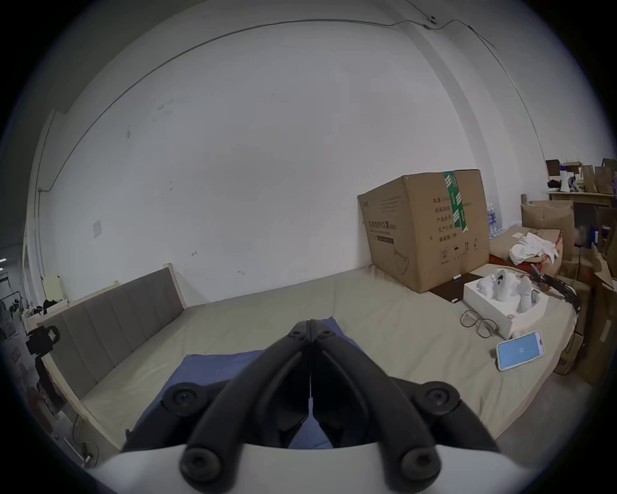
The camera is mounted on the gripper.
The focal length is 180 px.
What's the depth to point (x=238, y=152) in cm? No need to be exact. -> 113
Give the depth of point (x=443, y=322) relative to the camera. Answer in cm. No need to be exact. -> 45
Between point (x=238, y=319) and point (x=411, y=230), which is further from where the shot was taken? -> point (x=238, y=319)
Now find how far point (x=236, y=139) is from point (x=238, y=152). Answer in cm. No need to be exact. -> 12
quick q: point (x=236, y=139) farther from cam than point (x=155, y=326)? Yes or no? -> yes
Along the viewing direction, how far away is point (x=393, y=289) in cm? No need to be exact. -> 80
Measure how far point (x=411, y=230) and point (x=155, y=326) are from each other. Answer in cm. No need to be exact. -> 151
